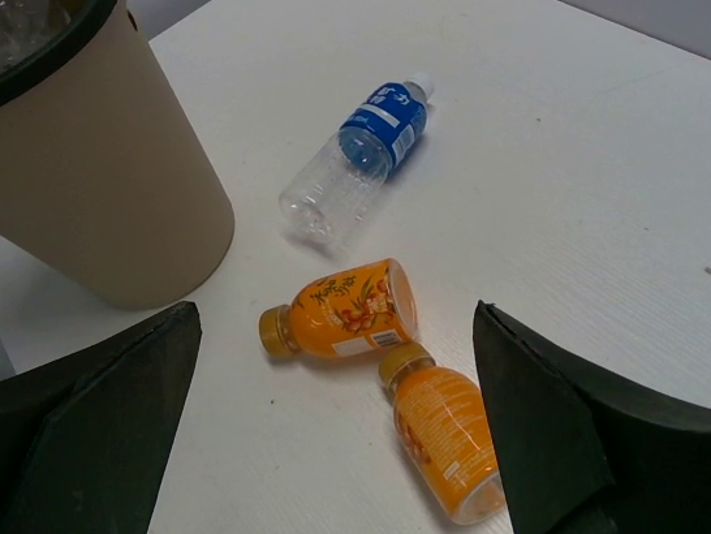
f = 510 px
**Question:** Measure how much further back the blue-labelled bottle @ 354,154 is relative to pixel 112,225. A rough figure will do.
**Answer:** 11cm

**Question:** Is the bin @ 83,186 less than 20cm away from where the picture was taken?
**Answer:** no

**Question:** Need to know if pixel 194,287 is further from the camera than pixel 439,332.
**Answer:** yes

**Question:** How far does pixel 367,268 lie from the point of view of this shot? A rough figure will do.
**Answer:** 38cm

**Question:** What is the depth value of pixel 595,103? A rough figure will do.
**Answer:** 50cm

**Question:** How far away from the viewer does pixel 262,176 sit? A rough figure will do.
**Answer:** 54cm

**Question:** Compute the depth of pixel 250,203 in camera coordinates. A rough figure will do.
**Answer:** 52cm

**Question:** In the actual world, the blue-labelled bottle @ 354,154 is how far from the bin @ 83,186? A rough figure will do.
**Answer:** 24cm

